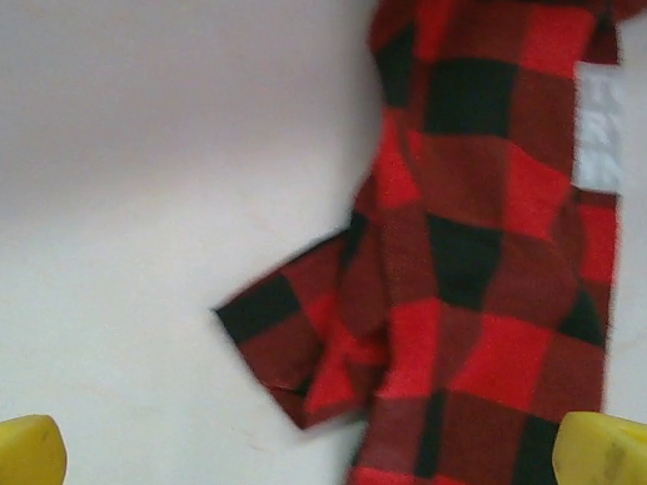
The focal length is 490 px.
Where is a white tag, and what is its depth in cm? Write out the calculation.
Location: (600, 125)
Endpoints: (596, 191), (602, 65)
Apparent span = √((602 − 596)² + (191 − 65)²) = 126 px
Actual span ≈ 6.9 cm
Depth = focal length × actual span / apparent span = 490 × 6.9 / 126 = 26.8 cm
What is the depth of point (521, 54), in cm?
21.7
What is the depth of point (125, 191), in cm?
22.2
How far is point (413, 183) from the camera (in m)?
0.206
